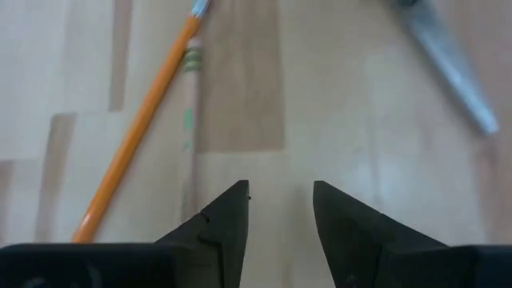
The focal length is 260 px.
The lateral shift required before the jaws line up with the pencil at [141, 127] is 3 inches left.
